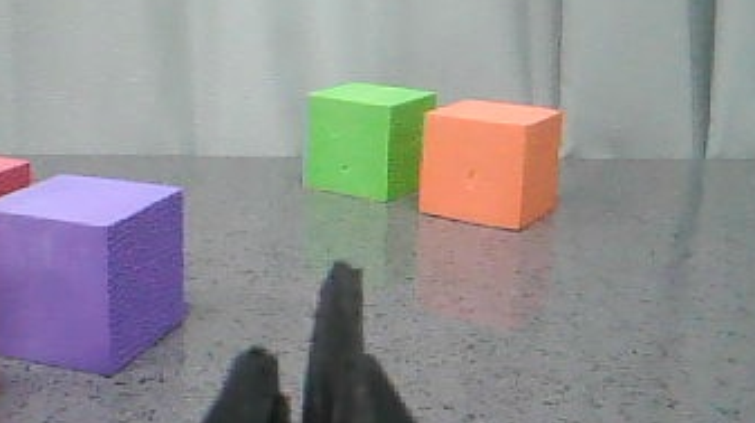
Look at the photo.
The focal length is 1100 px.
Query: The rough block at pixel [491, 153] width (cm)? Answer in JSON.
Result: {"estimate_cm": 7.7}
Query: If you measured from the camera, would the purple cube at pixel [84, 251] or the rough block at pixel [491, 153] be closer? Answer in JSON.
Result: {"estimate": "purple cube"}
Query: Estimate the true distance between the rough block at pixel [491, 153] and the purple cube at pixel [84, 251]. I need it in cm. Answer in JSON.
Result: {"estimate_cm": 27.4}
